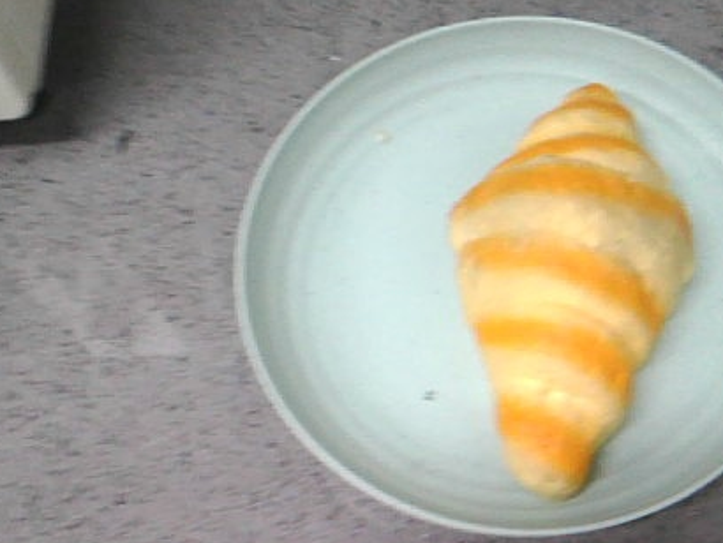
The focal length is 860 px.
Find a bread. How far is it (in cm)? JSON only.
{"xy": [572, 235], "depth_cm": 27.8}
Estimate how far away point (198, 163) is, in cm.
35.2
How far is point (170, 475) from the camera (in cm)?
30.7
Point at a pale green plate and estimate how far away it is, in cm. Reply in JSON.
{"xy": [360, 346], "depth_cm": 31.7}
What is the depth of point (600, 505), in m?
0.28
